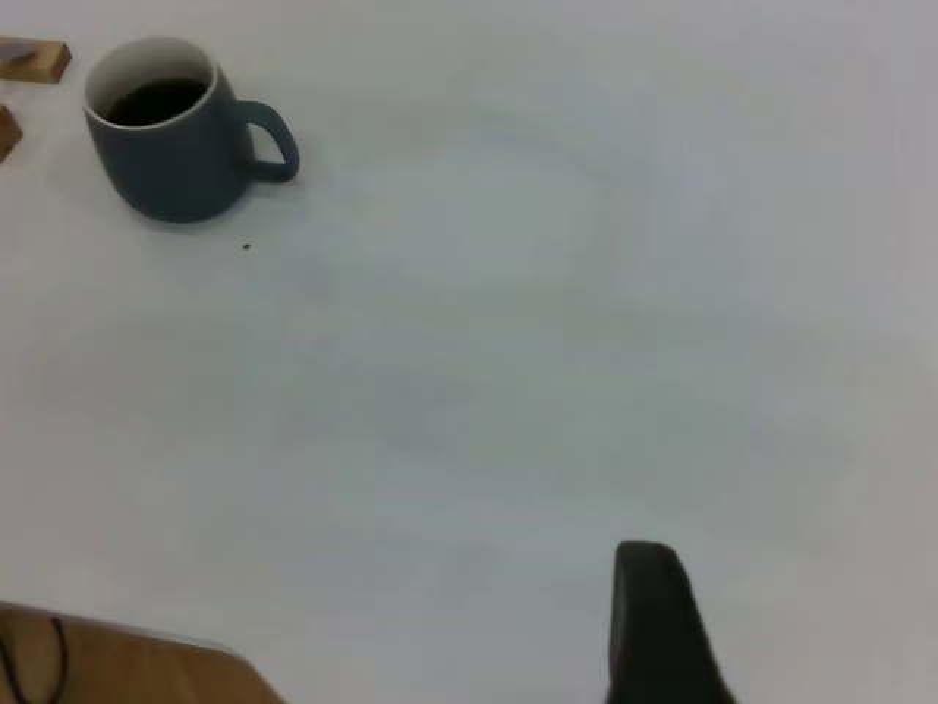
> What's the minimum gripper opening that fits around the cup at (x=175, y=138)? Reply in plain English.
The cup at (x=175, y=138): about 3.7 inches.
